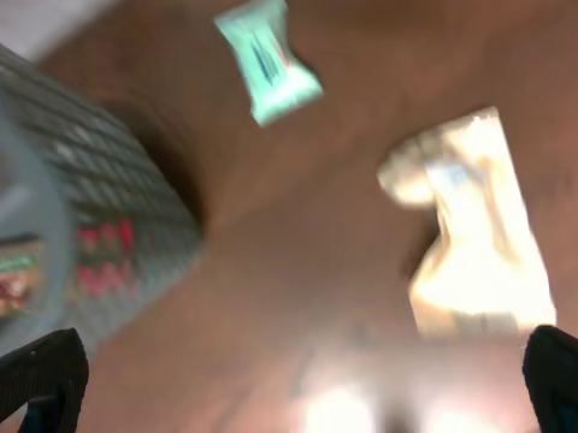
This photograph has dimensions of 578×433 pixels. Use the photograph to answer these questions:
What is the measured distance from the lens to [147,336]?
0.509 meters

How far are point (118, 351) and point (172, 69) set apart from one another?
370 millimetres

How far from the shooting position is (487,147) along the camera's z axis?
1.364 feet

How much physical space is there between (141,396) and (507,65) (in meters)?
0.590

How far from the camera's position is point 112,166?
0.340 metres

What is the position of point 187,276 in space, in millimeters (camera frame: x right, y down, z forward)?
(-125, 74, 500)

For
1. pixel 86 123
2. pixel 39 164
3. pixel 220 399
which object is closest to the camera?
pixel 39 164

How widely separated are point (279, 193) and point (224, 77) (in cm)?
16.5

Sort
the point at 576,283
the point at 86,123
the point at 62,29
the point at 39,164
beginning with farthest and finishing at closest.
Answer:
the point at 62,29, the point at 576,283, the point at 86,123, the point at 39,164

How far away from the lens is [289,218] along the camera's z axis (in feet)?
1.542

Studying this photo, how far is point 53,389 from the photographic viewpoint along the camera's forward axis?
0.089m

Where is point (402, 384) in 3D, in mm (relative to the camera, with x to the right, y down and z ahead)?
(128, 189, 428)

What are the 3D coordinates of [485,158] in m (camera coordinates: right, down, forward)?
(0.219, -0.065, 0.415)

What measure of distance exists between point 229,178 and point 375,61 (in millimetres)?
225

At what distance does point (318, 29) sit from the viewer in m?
0.472

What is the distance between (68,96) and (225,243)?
0.224m

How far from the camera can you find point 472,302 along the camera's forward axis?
0.398 m

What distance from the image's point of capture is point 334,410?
0.446 meters

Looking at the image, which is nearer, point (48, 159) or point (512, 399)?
point (48, 159)

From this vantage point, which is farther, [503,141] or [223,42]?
[223,42]

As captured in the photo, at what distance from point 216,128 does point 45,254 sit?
12.47 inches

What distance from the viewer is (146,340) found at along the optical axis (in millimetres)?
509

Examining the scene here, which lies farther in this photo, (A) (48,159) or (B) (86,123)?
(B) (86,123)
